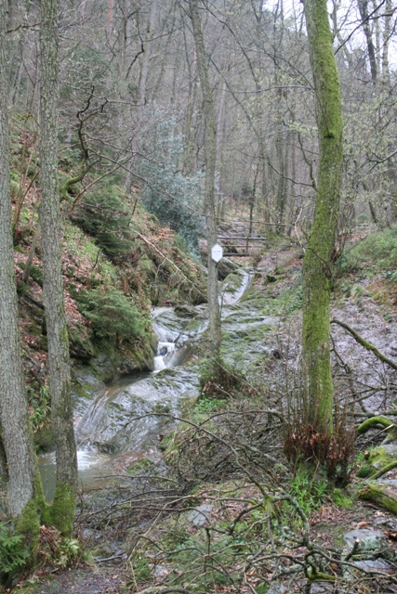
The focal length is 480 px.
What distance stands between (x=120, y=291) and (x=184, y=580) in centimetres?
858

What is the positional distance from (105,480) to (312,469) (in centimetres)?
368

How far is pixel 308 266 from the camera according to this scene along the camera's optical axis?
4.57 meters

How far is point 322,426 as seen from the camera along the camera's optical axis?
4.41m

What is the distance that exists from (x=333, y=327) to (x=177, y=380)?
3.81 meters

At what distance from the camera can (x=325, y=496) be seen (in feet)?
14.0

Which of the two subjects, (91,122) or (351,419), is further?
(91,122)

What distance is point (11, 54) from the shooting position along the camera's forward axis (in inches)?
516

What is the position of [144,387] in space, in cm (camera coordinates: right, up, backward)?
(-111, -186, -993)

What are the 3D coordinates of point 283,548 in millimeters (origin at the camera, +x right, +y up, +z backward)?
(614, -1831, -3502)

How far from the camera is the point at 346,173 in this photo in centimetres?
509

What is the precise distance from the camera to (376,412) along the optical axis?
18.6 ft

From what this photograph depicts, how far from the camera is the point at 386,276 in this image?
39.4 feet

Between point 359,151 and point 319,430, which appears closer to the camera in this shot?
point 319,430

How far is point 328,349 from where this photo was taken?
461 centimetres

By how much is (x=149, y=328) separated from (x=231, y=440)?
7.41 metres

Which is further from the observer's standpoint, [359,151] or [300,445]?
[359,151]

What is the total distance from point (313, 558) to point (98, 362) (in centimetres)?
819

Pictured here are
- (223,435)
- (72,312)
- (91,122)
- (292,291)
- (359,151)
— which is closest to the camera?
(223,435)

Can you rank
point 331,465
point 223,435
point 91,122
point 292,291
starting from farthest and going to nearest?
point 292,291, point 91,122, point 223,435, point 331,465

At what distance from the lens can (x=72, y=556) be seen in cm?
466

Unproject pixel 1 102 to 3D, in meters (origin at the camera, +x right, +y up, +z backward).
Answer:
(-1.91, 1.89, -4.67)

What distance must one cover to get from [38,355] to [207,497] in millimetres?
5128
